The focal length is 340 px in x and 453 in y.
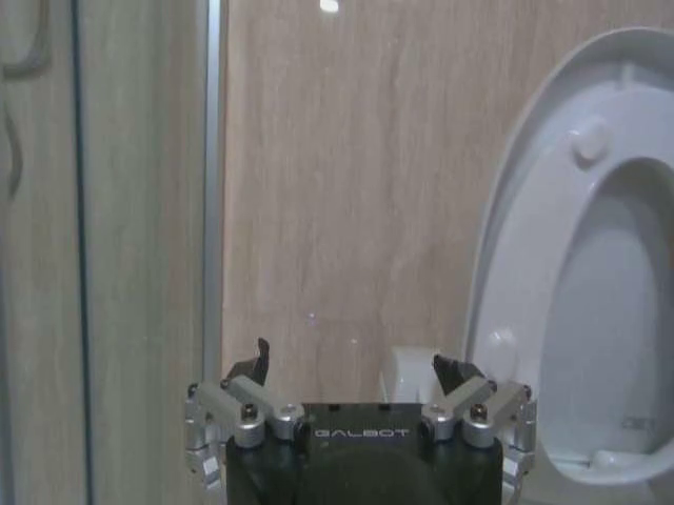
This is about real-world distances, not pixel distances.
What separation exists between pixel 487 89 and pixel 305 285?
481mm

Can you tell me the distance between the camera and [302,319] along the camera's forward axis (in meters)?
0.722

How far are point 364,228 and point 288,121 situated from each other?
0.741ft

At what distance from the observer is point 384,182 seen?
70.8cm

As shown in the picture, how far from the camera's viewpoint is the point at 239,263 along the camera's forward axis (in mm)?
709

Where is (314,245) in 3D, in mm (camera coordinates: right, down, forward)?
(-50, -19, 712)

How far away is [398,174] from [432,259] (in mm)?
152

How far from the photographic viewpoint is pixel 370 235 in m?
0.715

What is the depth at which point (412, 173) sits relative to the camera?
709mm

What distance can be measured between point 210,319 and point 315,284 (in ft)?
0.709

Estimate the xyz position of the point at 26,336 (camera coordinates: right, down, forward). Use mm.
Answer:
(-627, 118, 693)

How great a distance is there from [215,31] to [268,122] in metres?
0.154

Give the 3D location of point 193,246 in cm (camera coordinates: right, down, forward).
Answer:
(-28.4, -1.7, 67.2)

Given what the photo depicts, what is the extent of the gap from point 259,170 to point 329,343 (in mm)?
304

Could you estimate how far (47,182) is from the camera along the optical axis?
67.6cm

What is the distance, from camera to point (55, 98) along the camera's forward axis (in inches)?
26.17

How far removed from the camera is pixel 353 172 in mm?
704

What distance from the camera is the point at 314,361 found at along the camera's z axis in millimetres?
729
